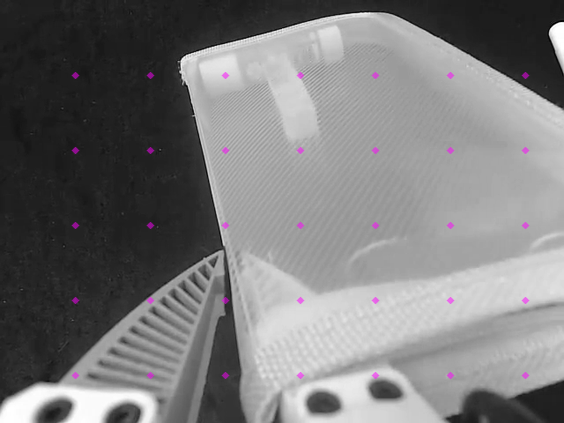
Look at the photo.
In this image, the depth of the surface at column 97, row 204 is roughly 0.238 metres.
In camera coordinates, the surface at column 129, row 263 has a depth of 0.234 metres.
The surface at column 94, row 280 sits 0.235 metres from the camera.
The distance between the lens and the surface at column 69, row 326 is 0.240 metres.
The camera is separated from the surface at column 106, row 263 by 0.234 metres.
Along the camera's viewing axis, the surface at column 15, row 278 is 0.241 metres out.
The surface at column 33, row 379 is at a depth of 0.244 metres.
